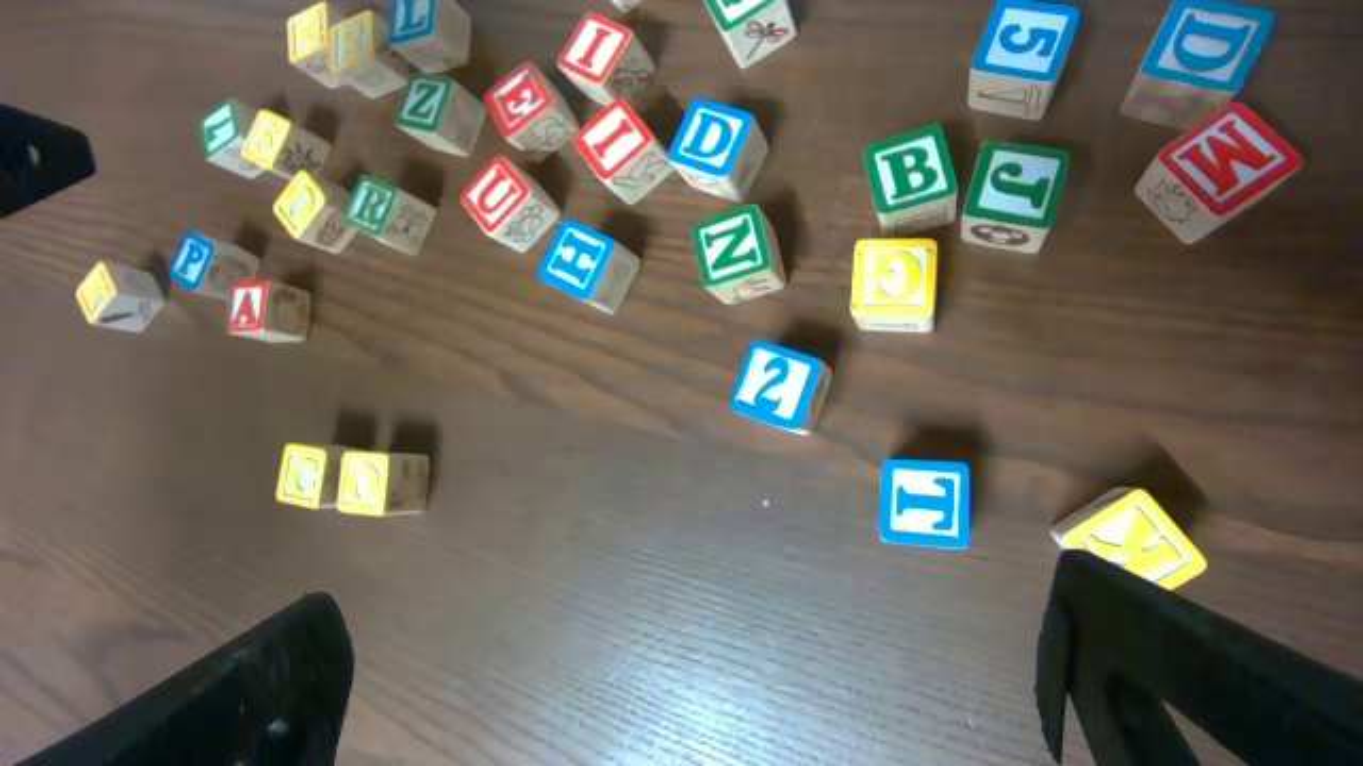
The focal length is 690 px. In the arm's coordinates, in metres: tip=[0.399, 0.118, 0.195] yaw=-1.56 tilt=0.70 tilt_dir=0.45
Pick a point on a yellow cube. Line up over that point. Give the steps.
Yellow cube: pixel (1119, 528)
Spot straight below the gripper: (844, 557)
Error right in the picture: about 0.092 m
Error up in the picture: about 0.013 m
Picture right, in the arm's axes = (cos(yaw), sin(yaw)) = (cos(-1.56), sin(-1.56)) = (0.011, -1.000)
Picture up, in the arm's axes = (-sin(yaw), cos(yaw)) = (1.000, 0.011)
Move = error right * picture right + error up * picture up = 0.092 * (0.011, -1.000) + 0.013 * (1.000, 0.011) = (0.014, -0.092) m
Goal = tip + move = (0.399, 0.118) + (0.014, -0.092) = (0.413, 0.026) m
Length of the move = sqrt(0.014^2 + (-0.092)^2) = 0.093 m
Lined up already (within 0.02 m)? 0.093 >= 0.02, so no
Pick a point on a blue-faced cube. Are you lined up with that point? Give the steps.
Blue-faced cube: pixel (782, 375)
Spot straight below the gripper: (844, 557)
Error right in the picture: about -0.017 m
Error up in the picture: about 0.070 m
Picture right, in the arm's axes = (cos(yaw), sin(yaw)) = (cos(-1.56), sin(-1.56)) = (0.011, -1.000)
Picture up, in the arm's axes = (-sin(yaw), cos(yaw)) = (1.000, 0.011)
Move = error right * picture right + error up * picture up = -0.017 * (0.011, -1.000) + 0.070 * (1.000, 0.011) = (0.070, 0.018) m
Goal = tip + move = (0.399, 0.118) + (0.070, 0.018) = (0.469, 0.136) m
Length of the move = sqrt(0.070^2 + 0.018^2) = 0.072 m
Lined up (within 0.02 m)? 0.072 >= 0.02, so no
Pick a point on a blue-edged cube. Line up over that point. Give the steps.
Blue-edged cube: pixel (925, 486)
Spot straight below the gripper: (844, 557)
Error right in the picture: about 0.033 m
Error up in the picture: about 0.028 m
Picture right, in the arm's axes = (cos(yaw), sin(yaw)) = (cos(-1.56), sin(-1.56)) = (0.011, -1.000)
Picture up, in the arm's axes = (-sin(yaw), cos(yaw)) = (1.000, 0.011)
Move = error right * picture right + error up * picture up = 0.033 * (0.011, -1.000) + 0.028 * (1.000, 0.011) = (0.028, -0.033) m
Goal = tip + move = (0.399, 0.118) + (0.028, -0.033) = (0.427, 0.085) m
Length of the move = sqrt(0.028^2 + (-0.033)^2) = 0.043 m
Lined up already (within 0.02 m)? 0.043 >= 0.02, so no
